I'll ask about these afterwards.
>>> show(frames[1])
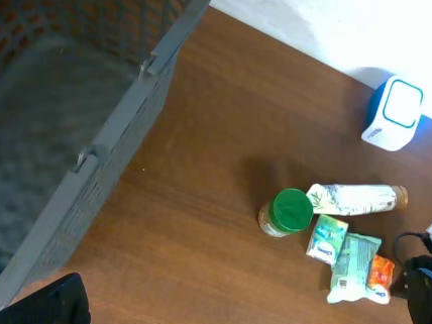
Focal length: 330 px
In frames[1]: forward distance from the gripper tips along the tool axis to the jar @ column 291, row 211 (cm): 35.8
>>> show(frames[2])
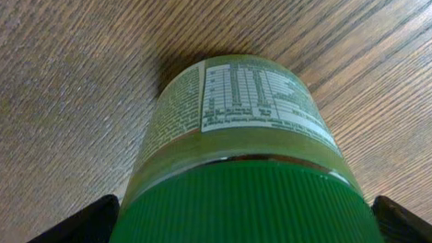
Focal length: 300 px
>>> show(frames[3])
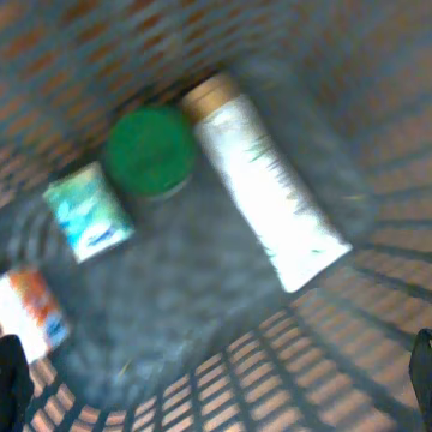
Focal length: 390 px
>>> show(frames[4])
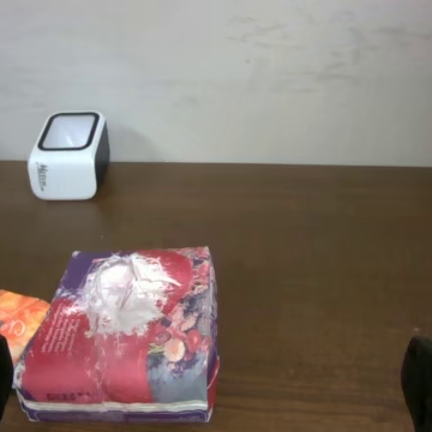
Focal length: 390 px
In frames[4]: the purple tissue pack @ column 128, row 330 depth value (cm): 24.4
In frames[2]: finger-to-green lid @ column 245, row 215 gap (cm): 4.5
